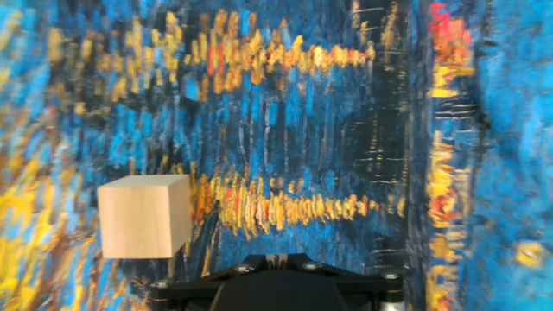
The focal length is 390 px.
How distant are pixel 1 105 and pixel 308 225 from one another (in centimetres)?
32.2

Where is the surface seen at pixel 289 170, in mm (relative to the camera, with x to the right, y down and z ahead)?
(10, 9, 369)

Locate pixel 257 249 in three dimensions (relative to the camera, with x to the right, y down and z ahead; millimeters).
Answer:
(-22, 86, 382)

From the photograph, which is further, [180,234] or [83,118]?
[83,118]

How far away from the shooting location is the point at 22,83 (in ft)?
1.24

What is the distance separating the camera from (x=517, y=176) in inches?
13.91

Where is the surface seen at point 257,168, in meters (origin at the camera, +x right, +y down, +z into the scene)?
(-0.022, 0.007, 0.371)

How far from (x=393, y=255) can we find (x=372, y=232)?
2.9 cm

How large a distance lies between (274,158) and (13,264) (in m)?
0.29

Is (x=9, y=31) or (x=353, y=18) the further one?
(x=9, y=31)

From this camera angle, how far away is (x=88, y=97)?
1.227 feet

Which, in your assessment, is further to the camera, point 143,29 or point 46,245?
point 46,245

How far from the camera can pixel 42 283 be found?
400mm

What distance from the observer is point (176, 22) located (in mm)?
357

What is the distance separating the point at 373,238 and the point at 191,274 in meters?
0.18

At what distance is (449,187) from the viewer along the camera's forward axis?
36.1 centimetres

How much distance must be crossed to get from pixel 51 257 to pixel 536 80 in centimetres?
48.9

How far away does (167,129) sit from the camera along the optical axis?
372 mm

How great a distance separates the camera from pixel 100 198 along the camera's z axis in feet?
1.05

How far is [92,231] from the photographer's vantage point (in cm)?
39.0

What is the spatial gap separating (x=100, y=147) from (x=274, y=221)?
0.598ft
